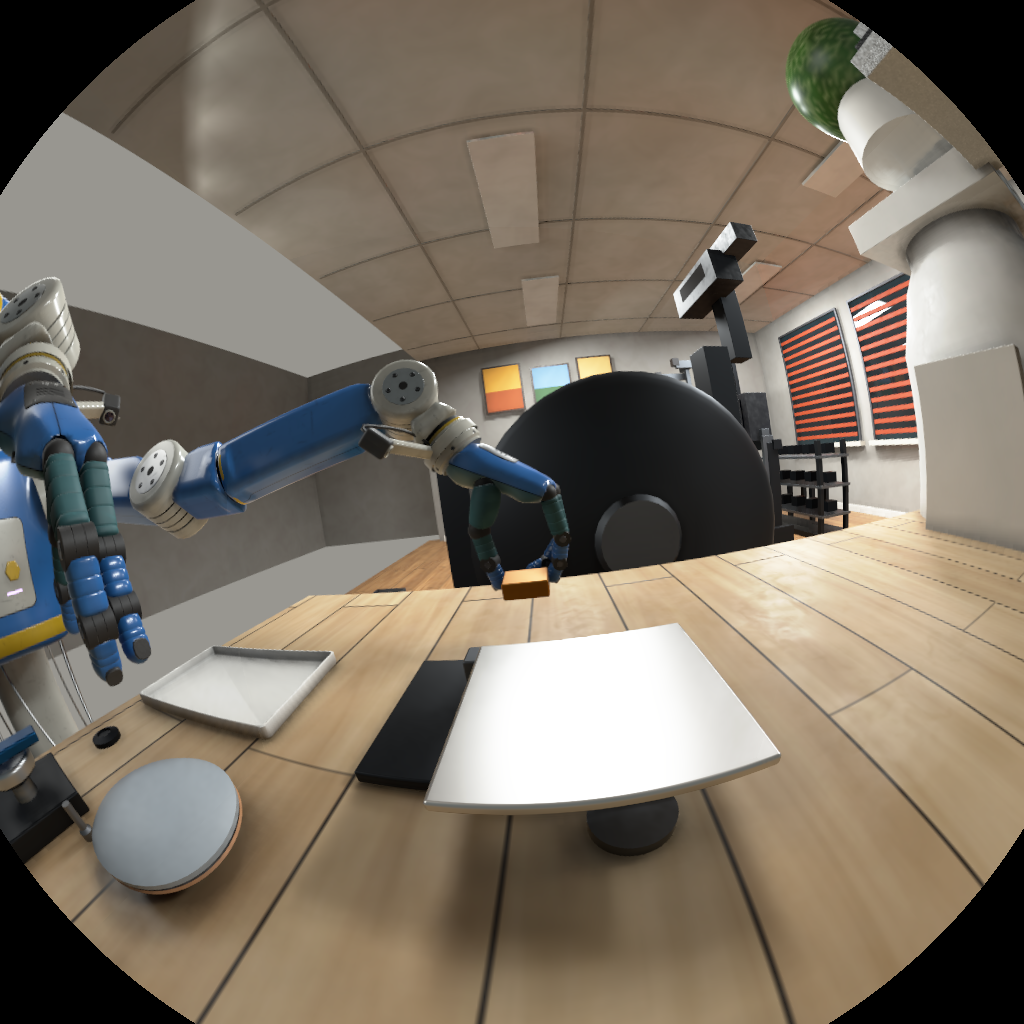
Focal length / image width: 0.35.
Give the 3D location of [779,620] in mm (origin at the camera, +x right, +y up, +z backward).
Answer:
(261, -106, -276)

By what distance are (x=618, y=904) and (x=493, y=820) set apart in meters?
0.078

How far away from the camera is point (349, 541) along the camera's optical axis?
22.147ft

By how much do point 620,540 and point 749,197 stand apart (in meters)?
3.204

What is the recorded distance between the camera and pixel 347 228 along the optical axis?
1.963 meters

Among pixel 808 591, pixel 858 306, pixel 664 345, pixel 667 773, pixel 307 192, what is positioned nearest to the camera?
pixel 667 773

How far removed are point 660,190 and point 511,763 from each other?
3.273 metres

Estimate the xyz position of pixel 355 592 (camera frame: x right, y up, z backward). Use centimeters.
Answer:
(-153.3, -78.8, -327.1)

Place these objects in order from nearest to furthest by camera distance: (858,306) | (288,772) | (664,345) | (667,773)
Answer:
(667,773) → (288,772) → (858,306) → (664,345)

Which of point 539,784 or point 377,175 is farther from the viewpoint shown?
point 377,175

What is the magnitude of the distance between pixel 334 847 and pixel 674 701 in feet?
0.603

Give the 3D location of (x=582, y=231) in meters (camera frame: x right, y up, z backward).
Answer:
(0.616, 2.452, -2.470)

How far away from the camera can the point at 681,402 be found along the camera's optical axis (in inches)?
31.56

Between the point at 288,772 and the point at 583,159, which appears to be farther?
the point at 583,159

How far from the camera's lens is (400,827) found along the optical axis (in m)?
0.131

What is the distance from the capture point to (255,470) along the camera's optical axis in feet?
0.975

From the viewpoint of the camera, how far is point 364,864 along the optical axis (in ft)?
0.339

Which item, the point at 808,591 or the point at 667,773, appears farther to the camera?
the point at 808,591

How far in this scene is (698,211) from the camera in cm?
202.1

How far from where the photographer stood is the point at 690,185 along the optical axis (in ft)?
5.600

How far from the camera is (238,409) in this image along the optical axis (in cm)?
448.0

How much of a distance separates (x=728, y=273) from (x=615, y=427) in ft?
3.081

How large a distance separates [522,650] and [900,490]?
4952 mm
